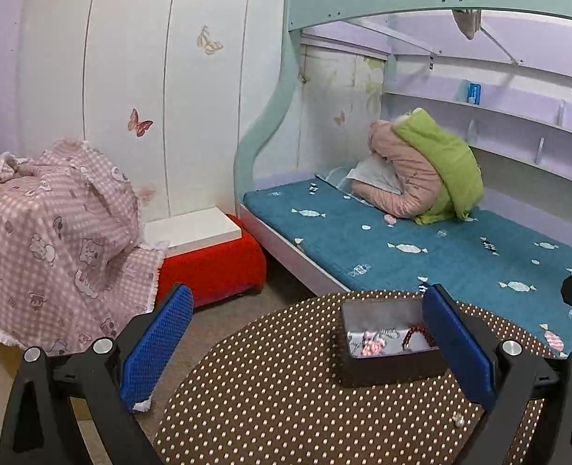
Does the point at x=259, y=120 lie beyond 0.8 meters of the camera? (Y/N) Y.
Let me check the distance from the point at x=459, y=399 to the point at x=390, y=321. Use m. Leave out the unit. 0.15
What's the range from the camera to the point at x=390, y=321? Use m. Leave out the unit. 0.38
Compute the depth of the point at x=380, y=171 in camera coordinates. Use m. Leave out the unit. 1.47
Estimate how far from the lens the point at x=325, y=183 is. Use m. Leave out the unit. 1.78
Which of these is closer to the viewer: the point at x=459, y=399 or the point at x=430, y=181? point at x=459, y=399
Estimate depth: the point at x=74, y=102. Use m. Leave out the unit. 0.93
